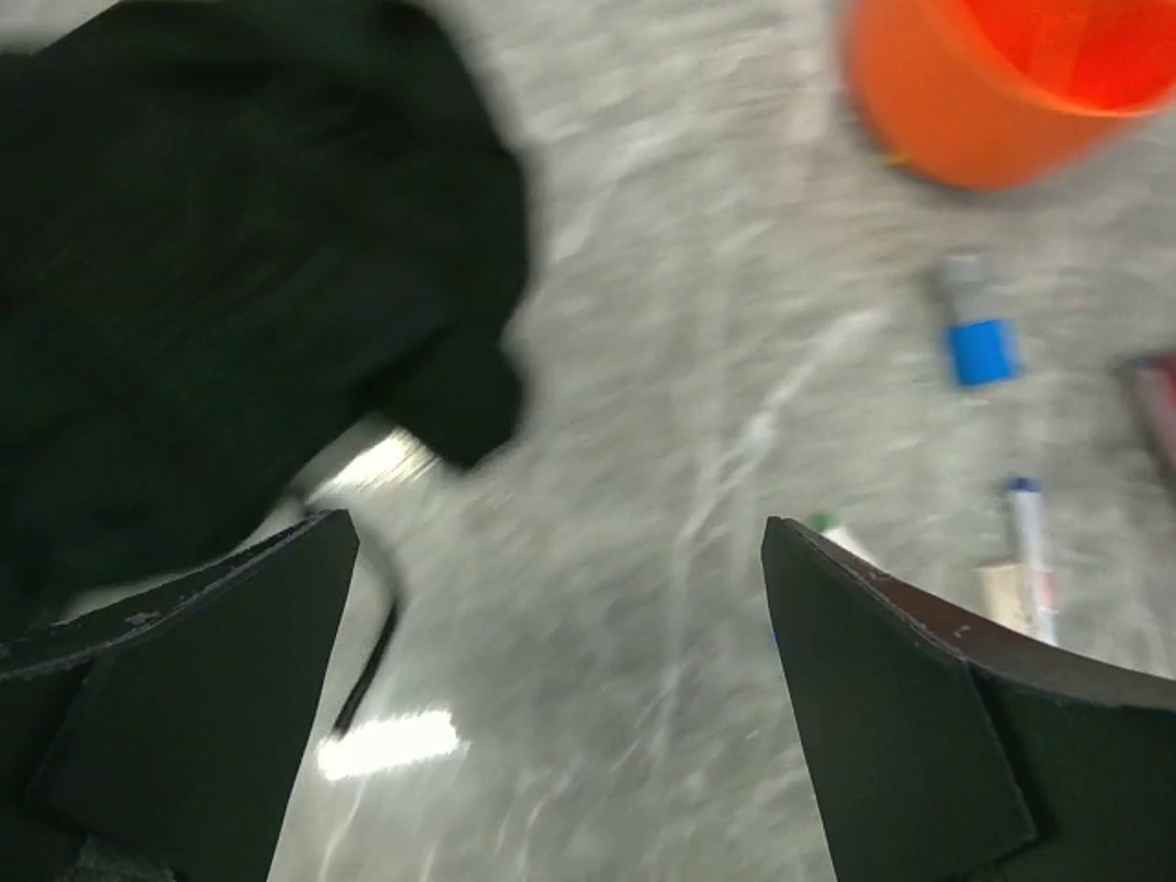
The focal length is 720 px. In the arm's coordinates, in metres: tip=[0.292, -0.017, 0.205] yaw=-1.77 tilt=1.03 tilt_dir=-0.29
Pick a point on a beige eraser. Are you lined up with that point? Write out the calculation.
Beige eraser: at (998, 583)
Spot straight below the gripper: (516, 540)
Gap right in the picture ≈ 0.248 m
Gap up in the picture ≈ -0.018 m
Picture right, in the arm's axes = (cos(yaw), sin(yaw)) = (cos(-1.77), sin(-1.77)) = (-0.198, -0.980)
Picture up, in the arm's axes = (-sin(yaw), cos(yaw)) = (0.980, -0.198)
Move = gap right × picture right + gap up × picture up = 0.248 × (-0.198, -0.980) + (-0.018) × (0.980, -0.198) = (-0.067, -0.239) m
New position = tip + move = (0.292, -0.017) + (-0.067, -0.239) = (0.225, -0.256) m
Distance to move = √((-0.067)² + (-0.239)²) = 0.248 m
Lined up (within 0.02 m)? 0.248 ≥ 0.02, so no
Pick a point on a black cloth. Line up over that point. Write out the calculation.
Black cloth: at (263, 197)
Spot straight below the gripper: (516, 540)
Gap right in the picture ≈ -0.106 m
Gap up in the picture ≈ 0.133 m
Picture right, in the arm's axes = (cos(yaw), sin(yaw)) = (cos(-1.77), sin(-1.77)) = (-0.198, -0.980)
Picture up, in the arm's axes = (-sin(yaw), cos(yaw)) = (0.980, -0.198)
Move = gap right × picture right + gap up × picture up = -0.106 × (-0.198, -0.980) + 0.133 × (0.980, -0.198) = (0.151, 0.078) m
New position = tip + move = (0.292, -0.017) + (0.151, 0.078) = (0.443, 0.061) m
Distance to move = √(0.151² + 0.078²) = 0.170 m
Lined up before moving (within 0.02 m)? 0.170 ≥ 0.02, so no
